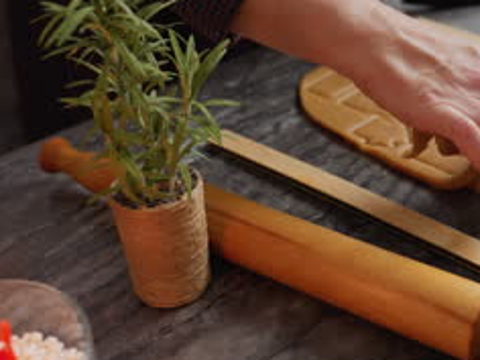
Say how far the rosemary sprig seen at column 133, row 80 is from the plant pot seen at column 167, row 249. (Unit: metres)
0.107
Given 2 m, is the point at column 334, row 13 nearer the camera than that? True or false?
True.
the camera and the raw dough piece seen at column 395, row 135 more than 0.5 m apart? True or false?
True.
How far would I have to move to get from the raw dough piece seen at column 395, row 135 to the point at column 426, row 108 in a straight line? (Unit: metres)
0.114
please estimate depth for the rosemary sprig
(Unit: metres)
0.665
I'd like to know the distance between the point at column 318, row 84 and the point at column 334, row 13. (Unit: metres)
0.168
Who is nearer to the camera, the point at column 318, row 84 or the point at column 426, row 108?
point at column 426, row 108
